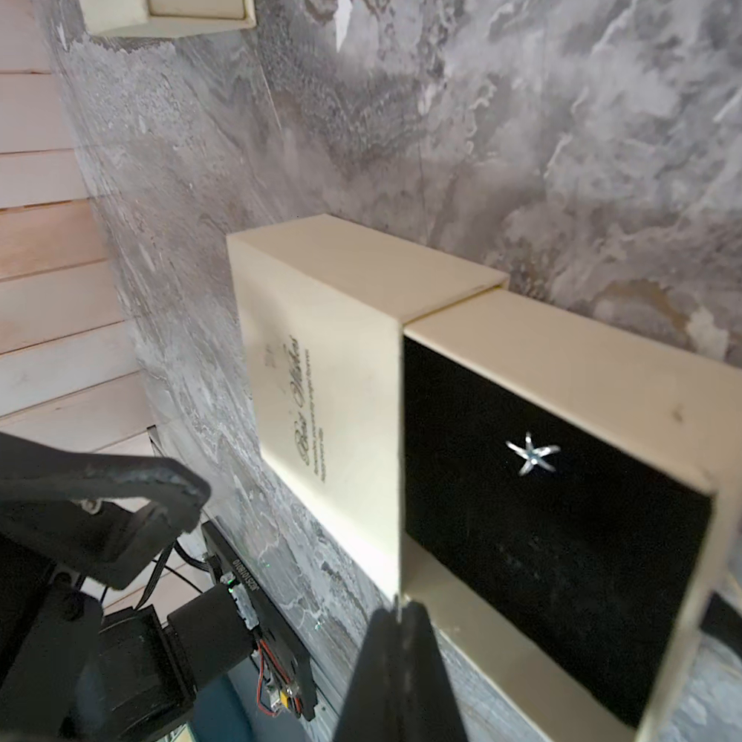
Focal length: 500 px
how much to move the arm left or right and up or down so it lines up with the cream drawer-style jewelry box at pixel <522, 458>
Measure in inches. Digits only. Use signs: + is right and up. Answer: +0.9, +1.0
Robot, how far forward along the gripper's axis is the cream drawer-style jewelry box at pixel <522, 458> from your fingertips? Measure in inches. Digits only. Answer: 0.7
